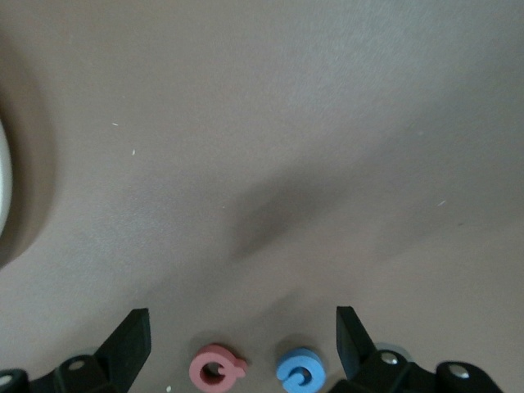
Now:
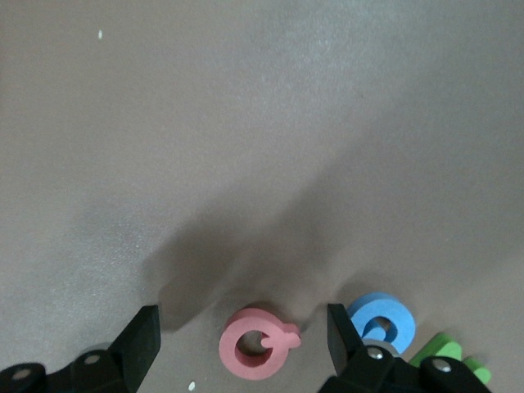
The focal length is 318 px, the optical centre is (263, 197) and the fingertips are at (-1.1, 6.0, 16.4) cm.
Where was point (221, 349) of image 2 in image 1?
[190, 370]
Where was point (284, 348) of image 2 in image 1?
[233, 376]
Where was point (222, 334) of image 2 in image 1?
[192, 361]
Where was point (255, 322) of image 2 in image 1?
[216, 357]
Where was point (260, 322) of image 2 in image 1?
[219, 358]
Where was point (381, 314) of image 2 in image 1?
[302, 365]
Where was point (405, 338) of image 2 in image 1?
[317, 384]
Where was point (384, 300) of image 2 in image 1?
[306, 356]
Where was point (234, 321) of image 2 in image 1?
[202, 353]
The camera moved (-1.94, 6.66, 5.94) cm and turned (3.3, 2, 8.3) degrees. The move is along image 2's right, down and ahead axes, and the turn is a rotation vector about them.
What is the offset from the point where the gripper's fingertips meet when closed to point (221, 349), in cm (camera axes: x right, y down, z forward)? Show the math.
Same point in image 1: (190, 370)
Lens distortion: small
With the camera's turn undone = (190, 370) rotated by (-3.3, -2, -8.3) degrees = (204, 406)
Parallax in y = 406 − 349 = 57 px
Pixels from centre = 406 − 197 = 209 px
Depth = (focal length × move down − pixels from centre × move ahead) / parallax = (318 × 6.66 − 209 × 5.94) / 57 = (2117.88 − 1241.46) / 57 = 876.42 / 57 = 15.4 cm
Right of the camera = (x − centre x) × depth / focal length = (221 − 263) × 15.4 / 318 = -2.0 cm
Down from the camera = (y − centre y) × depth / focal length = (349 − 197) × 15.4 / 318 = 7.4 cm
From the fingertips = (right, down, depth) − fingertips = (-2.0, 7.4, 15.4) − (-1.1, 6.0, 16.4) = (-0.9, 1.4, -1.0) cm
Would the fingertips close on that exact spot? maybe
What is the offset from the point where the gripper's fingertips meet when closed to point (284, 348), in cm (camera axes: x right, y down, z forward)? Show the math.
Same point in image 1: (233, 376)
Lens distortion: small
With the camera's turn undone = (233, 376) rotated by (-3.3, -2, -8.3) degrees = (249, 405)
Parallax in y = 405 − 348 = 57 px
Pixels from centre = 405 − 197 = 208 px
Depth = (focal length × move down − pixels from centre × move ahead) / parallax = (318 × 6.66 − 208 × 5.94) / 57 = (2117.88 − 1235.52) / 57 = 882.36 / 57 = 15.5 cm
Right of the camera = (x − centre x) × depth / focal length = (284 − 263) × 15.5 / 318 = 1.0 cm
Down from the camera = (y − centre y) × depth / focal length = (348 − 197) × 15.5 / 318 = 7.4 cm
From the fingertips = (right, down, depth) − fingertips = (1.0, 7.4, 15.5) − (-1.1, 6.0, 16.4) = (2.1, 1.4, -0.9) cm
Would the fingertips close on that exact spot? maybe
